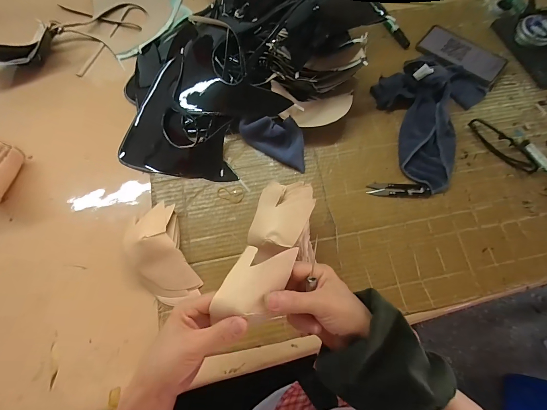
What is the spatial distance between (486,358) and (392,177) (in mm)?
1067

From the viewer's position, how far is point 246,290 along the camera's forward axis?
0.279m

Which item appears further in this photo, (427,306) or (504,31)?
(504,31)

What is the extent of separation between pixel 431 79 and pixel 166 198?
0.510 metres

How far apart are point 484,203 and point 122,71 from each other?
720mm

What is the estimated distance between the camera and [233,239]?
1.500ft

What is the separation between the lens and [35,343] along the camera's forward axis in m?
0.399

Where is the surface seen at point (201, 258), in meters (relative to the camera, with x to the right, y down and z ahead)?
(-0.114, 0.085, 0.446)

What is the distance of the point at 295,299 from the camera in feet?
0.900

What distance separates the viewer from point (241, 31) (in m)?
0.508

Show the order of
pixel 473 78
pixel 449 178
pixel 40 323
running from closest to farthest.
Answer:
pixel 40 323
pixel 449 178
pixel 473 78

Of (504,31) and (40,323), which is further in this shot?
(504,31)

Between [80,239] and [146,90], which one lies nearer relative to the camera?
[80,239]

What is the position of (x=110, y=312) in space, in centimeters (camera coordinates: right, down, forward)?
(-24.1, 15.9, 41.5)

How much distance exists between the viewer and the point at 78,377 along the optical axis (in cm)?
39.3

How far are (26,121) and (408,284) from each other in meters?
0.742

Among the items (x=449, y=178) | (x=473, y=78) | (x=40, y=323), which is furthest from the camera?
(x=473, y=78)

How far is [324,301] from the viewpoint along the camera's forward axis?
27.2 cm

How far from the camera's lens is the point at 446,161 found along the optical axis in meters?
0.496

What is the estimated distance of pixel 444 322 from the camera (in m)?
1.197

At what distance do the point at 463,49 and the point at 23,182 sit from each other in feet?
2.866

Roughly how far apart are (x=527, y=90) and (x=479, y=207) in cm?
28.2

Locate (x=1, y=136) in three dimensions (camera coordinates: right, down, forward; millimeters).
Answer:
(-484, -122, 500)
